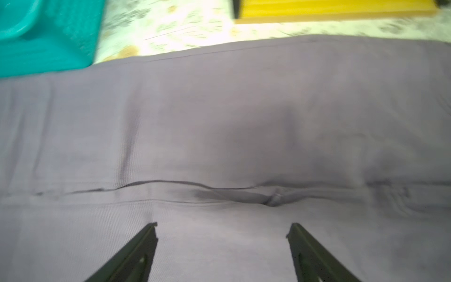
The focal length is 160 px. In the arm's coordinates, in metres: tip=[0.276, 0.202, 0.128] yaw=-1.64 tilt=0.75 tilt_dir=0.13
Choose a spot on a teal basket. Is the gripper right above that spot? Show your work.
Teal basket: pixel (49, 30)
Where the gripper would land: (239, 207)
Error right in the image: about -0.267 m
Error up in the image: about 0.227 m
Image right, in the arm's axes = (cos(yaw), sin(yaw)) = (cos(-1.64), sin(-1.64)) = (-0.069, -0.998)
Image up, in the arm's axes = (-sin(yaw), cos(yaw)) = (0.998, -0.069)
Move = error right * image right + error up * image up = -0.267 * (-0.069, -0.998) + 0.227 * (0.998, -0.069) = (0.245, 0.251) m
Target = tip + move = (0.276, 0.202) + (0.245, 0.251) = (0.521, 0.453) m
Distance to move = sqrt(0.245^2 + 0.251^2) = 0.351 m
Lined up (within 0.02 m)? 0.351 >= 0.02, so no
